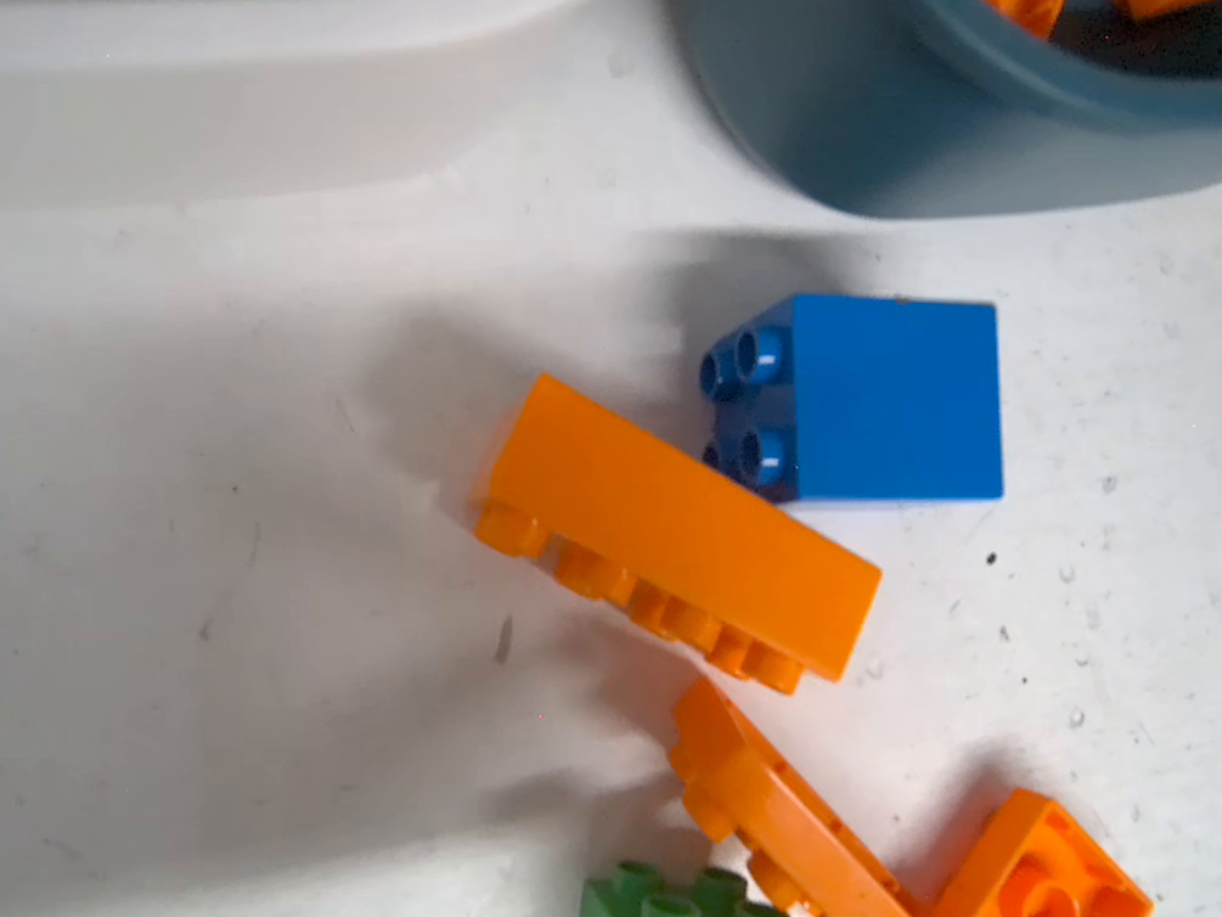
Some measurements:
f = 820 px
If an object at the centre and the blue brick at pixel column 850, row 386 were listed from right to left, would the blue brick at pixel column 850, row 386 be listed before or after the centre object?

before

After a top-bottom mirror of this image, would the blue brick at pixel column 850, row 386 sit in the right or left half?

right

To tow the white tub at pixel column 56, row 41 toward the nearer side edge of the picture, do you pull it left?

yes

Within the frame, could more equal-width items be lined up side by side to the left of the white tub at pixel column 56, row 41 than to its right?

no

